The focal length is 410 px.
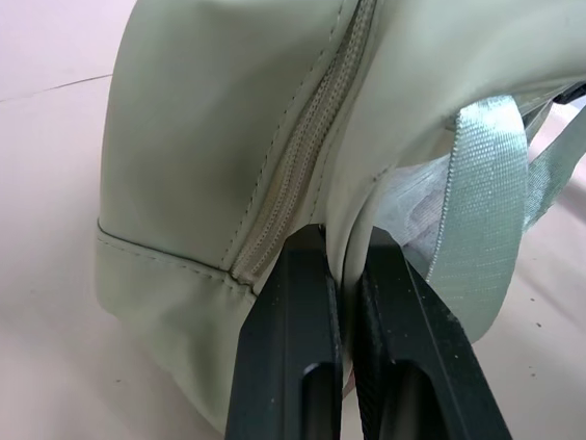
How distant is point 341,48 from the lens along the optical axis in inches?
3.32

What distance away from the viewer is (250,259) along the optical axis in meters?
0.11

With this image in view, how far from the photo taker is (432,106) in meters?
0.07

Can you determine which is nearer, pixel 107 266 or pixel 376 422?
pixel 376 422

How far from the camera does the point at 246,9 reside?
0.09m

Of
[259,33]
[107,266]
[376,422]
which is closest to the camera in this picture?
[376,422]

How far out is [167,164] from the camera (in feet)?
0.34

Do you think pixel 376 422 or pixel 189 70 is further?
pixel 189 70

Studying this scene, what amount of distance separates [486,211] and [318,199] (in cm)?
3.6

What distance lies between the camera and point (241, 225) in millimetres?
108

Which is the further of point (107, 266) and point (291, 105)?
point (107, 266)

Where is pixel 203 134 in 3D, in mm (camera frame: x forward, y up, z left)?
(99, 21, 22)

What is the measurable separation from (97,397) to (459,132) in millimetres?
151

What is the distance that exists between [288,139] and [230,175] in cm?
1.8

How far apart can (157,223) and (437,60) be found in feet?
0.26

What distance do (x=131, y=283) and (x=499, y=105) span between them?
0.349 ft

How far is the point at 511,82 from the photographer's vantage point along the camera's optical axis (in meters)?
0.07

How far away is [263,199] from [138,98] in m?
0.04

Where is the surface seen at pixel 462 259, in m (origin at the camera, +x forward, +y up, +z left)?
(0.090, -0.009, -0.038)

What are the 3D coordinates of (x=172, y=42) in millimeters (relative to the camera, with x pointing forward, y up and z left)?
(94, 41, 28)

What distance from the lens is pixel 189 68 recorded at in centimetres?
9.4

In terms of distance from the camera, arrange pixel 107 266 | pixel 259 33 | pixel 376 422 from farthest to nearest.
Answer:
pixel 107 266 > pixel 259 33 > pixel 376 422

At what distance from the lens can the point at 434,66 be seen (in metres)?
0.07
